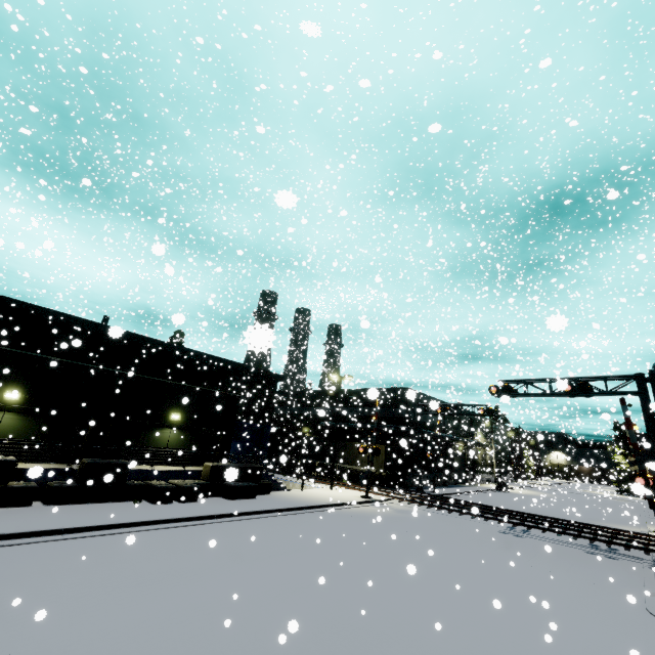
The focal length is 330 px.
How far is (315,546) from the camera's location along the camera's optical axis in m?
13.4

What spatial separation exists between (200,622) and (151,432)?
50.0 feet

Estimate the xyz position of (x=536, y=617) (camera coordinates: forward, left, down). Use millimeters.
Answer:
(9109, -5821, 8070)

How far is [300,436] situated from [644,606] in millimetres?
36571

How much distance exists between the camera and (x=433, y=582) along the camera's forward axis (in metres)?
10.8

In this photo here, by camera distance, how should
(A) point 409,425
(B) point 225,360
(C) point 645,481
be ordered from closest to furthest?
(C) point 645,481 → (B) point 225,360 → (A) point 409,425

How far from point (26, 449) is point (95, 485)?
131 inches

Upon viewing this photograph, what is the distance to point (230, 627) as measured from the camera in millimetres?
7121

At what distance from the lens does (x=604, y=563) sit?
1527cm

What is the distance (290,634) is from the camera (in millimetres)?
7117

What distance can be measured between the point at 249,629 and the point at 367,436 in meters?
20.9

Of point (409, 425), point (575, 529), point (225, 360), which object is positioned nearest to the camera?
point (575, 529)

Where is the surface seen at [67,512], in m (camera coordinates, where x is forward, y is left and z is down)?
(13.44, 10.69, 7.58)

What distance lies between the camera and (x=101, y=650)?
19.7ft

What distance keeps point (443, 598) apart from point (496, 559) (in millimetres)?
6207

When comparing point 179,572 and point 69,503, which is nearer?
point 179,572

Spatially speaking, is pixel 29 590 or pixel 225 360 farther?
pixel 225 360

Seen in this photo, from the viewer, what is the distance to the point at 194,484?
1822 cm

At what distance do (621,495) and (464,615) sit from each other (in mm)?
80702

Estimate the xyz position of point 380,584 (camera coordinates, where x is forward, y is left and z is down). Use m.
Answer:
(10.20, -1.64, 8.02)

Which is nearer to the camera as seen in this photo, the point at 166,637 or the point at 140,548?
the point at 166,637

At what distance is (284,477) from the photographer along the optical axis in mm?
34531

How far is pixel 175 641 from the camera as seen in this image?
648 centimetres
